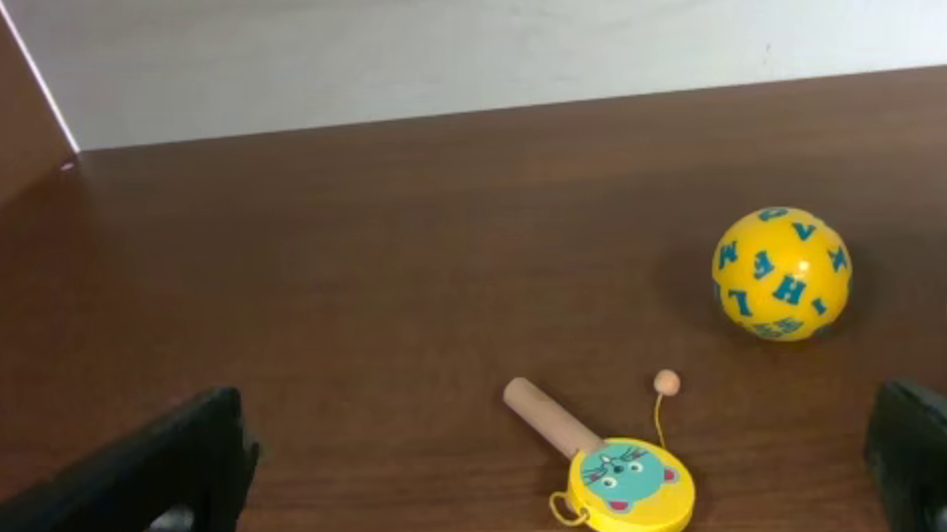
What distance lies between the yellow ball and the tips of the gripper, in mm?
242

